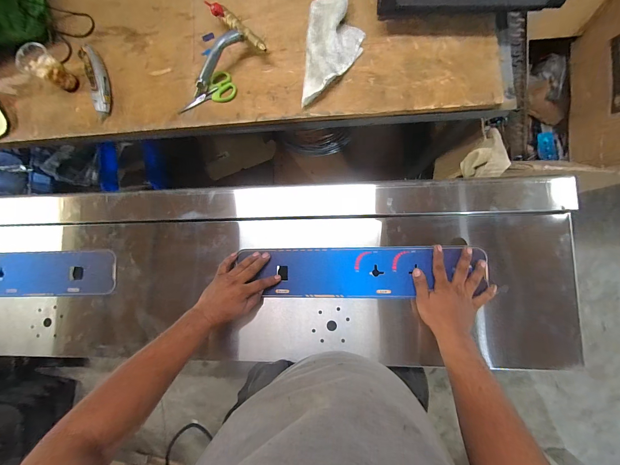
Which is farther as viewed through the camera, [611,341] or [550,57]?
[611,341]

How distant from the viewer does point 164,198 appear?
562 mm

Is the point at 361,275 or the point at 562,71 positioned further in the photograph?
the point at 562,71

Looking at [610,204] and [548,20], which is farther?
[610,204]

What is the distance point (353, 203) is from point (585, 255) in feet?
4.326

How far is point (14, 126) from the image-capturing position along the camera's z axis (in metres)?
0.594

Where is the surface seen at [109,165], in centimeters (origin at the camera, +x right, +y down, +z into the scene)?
(-81.4, -27.0, 109.0)

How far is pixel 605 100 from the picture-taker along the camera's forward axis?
75.3 cm

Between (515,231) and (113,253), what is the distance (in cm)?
83.4

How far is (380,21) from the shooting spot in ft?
1.743

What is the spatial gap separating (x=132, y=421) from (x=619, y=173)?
106.5cm

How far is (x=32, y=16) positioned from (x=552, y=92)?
144.6cm

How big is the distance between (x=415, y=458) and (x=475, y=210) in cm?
42.6

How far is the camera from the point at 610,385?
1140 millimetres

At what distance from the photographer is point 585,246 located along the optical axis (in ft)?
3.926

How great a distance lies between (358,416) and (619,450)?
1685 millimetres

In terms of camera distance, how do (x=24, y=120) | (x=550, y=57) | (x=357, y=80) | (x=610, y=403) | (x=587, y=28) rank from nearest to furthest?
1. (x=357, y=80)
2. (x=24, y=120)
3. (x=587, y=28)
4. (x=550, y=57)
5. (x=610, y=403)

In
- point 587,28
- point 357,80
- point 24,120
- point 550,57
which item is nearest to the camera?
point 357,80

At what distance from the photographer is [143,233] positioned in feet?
1.913

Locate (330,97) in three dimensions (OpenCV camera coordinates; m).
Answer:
(0.040, -0.265, 0.527)

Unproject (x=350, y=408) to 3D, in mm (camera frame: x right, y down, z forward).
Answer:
(39, 167, 255)

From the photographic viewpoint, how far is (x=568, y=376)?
116.5 cm

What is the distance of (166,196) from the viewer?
56.0 centimetres
